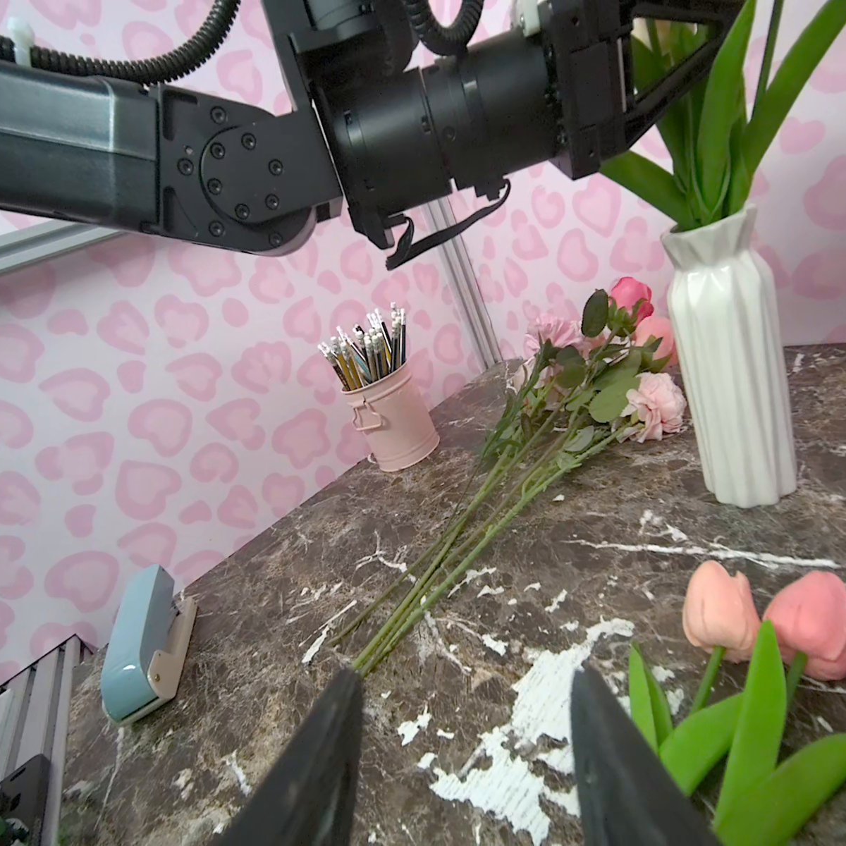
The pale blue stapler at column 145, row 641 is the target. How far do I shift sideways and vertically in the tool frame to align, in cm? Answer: left: 27.4 centimeters and down: 24.8 centimeters
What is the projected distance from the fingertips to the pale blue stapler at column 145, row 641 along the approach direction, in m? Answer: 0.221 meters
